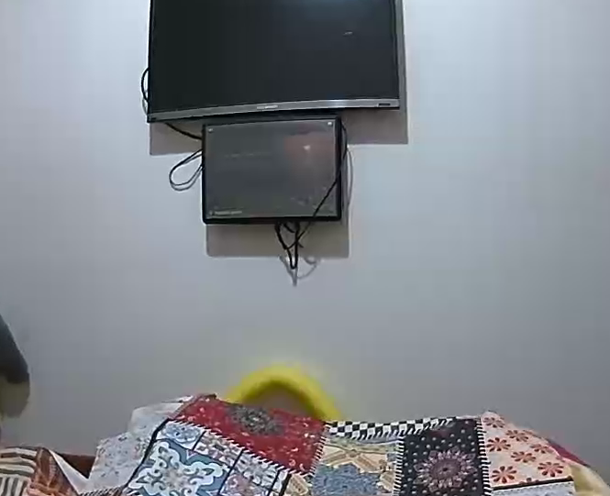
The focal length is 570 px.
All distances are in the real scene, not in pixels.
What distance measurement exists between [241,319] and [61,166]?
781 millimetres

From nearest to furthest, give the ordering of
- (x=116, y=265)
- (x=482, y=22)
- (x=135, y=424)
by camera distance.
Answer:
(x=135, y=424), (x=482, y=22), (x=116, y=265)

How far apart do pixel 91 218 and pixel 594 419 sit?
5.542 feet

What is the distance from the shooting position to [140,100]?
1.681 meters

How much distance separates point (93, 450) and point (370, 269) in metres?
1.106

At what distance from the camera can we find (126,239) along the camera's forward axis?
1700 millimetres

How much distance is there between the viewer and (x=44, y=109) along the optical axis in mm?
1731

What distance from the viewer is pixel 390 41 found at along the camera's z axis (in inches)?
59.09

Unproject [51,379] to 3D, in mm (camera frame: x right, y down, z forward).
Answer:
(-864, 422, 1757)

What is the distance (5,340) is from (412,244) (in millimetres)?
1310

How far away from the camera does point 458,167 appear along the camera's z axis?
1551 millimetres

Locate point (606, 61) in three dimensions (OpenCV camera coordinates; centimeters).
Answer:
(89.2, -59.5, 147.2)

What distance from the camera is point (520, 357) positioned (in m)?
1.543

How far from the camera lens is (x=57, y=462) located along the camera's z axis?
1.080 m

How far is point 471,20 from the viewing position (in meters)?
1.529

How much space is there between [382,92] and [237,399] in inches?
38.33

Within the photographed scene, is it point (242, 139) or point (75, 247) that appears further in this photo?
point (75, 247)

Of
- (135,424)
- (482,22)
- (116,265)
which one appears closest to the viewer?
(135,424)

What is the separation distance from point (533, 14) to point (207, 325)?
136.3 cm

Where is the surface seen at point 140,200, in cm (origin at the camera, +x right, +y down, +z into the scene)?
(-49.9, -15.6, 169.0)

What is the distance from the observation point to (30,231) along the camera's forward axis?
5.733 feet

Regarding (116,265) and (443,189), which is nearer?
(443,189)

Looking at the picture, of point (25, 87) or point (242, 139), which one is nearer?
point (242, 139)
